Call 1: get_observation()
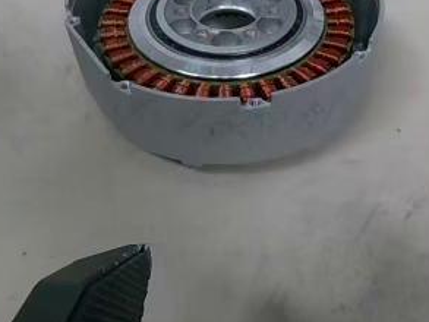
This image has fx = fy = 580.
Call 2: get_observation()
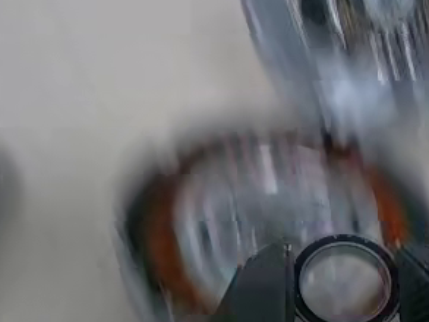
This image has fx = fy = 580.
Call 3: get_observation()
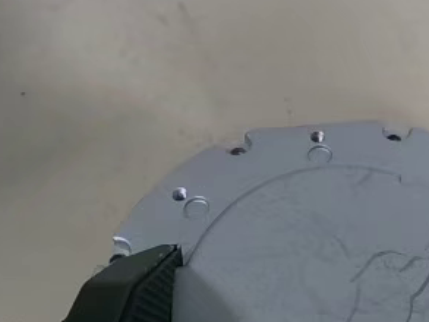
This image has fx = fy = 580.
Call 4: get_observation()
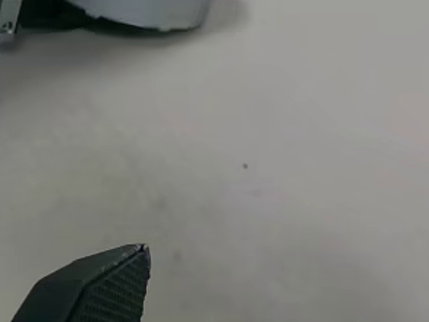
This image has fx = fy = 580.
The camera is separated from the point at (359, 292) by 167 millimeters.
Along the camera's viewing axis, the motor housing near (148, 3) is 265 millimeters out.
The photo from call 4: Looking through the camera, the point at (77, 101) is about 245 millimeters away.
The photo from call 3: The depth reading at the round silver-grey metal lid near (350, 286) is 90 millimeters.
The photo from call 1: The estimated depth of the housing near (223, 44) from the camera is 172 millimeters.
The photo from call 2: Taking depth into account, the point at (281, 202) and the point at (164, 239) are 34 millimeters apart.
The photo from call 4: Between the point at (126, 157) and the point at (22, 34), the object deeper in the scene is the point at (22, 34).
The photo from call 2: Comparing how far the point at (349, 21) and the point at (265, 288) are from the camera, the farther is the point at (349, 21).
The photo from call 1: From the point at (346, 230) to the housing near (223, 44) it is 65 millimeters.
